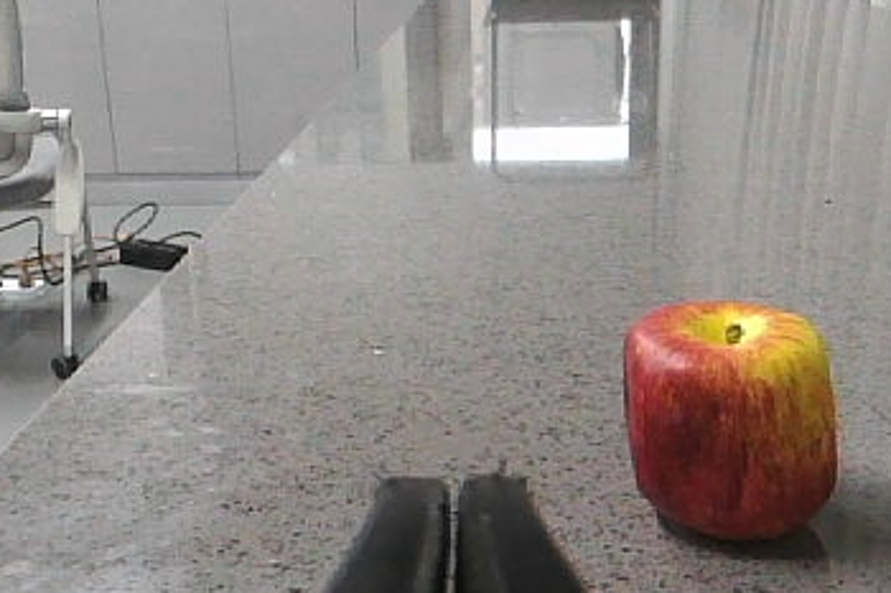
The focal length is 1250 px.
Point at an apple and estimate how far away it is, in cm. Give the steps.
Location: (726, 383)
Endpoints: (730, 304), (730, 538)
Size in pixels = 538 - 304 = 234 px
True size ≈ 7.5 cm
Distance from the camera = focal length × true size / size in pixels = 1250 × 7.5 / 234 = 40.1 cm
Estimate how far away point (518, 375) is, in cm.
51.9
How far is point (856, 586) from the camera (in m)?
0.362
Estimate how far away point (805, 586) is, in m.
0.362
